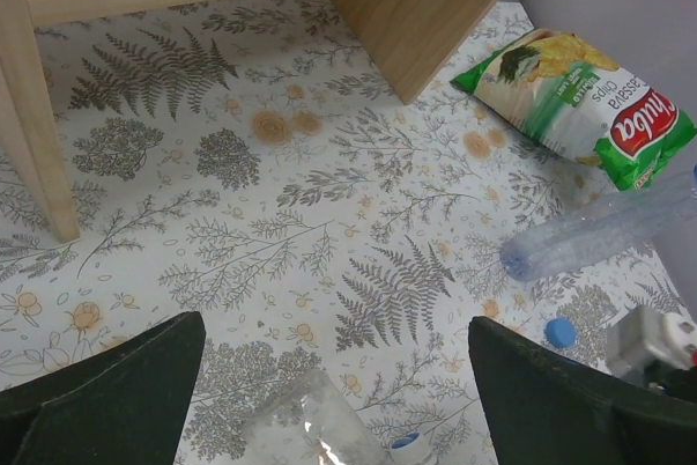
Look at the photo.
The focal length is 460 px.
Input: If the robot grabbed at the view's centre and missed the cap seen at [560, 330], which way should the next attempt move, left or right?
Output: Right.
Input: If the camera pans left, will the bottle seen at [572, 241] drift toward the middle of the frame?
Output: No.
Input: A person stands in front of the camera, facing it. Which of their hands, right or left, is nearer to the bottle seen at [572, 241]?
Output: Left.
